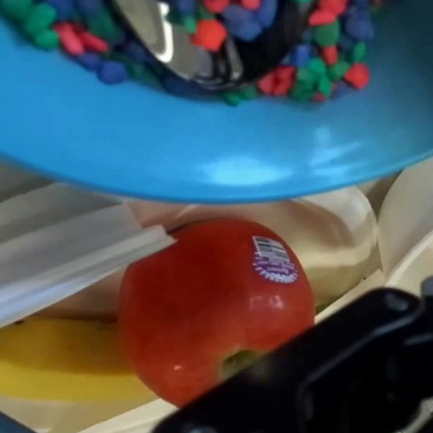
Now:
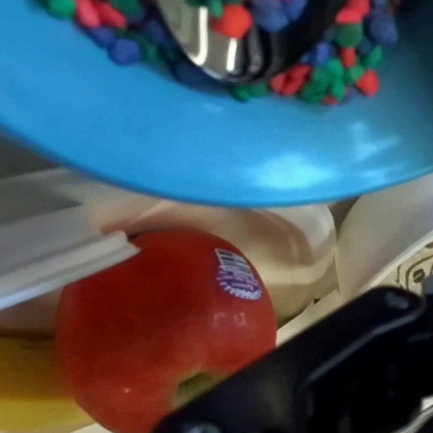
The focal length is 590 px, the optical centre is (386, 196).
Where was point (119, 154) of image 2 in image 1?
[109, 166]
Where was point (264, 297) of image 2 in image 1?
[300, 279]
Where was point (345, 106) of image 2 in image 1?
[338, 101]
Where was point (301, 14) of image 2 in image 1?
[273, 21]
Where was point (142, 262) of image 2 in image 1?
[183, 251]
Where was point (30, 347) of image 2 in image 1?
[104, 328]
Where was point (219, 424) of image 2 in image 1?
on the gripper
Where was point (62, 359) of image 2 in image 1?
[124, 339]
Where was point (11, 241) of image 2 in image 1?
[53, 241]
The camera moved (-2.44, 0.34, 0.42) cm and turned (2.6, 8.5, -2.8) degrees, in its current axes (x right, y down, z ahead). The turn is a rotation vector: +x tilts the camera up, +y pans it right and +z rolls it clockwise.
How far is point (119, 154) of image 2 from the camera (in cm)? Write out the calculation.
Match in image 1: (109, 166)
Lens distortion: small
Corrected for the turn = (109, 166) rotated by (-2.6, -8.5, 2.8) degrees = (-5, 174)
Parallax in x = -5 - 119 = -124 px
Pixels from centre = -5 - 386 = -391 px
Depth = (focal length * move right - pixels from centre * move ahead) / parallax = (590 * (-2.44) - (-391) * 0.42) / (-124) = (-1439.6 - (-164.22)) / (-124) = -1275.38 / (-124) = 10.3 cm
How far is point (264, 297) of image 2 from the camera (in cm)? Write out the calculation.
Match in image 1: (300, 279)
Lens distortion: small
Corrected for the turn = (300, 279) rotated by (-2.6, -8.5, 2.8) degrees = (202, 303)
Parallax in x = 202 - 264 = -62 px
Pixels from centre = 202 - 386 = -184 px
Depth = (focal length * move right - pixels from centre * move ahead) / parallax = (590 * (-2.44) - (-184) * 0.42) / (-62) = (-1439.6 - (-77.28)) / (-62) = -1362.32 / (-62) = 22.0 cm
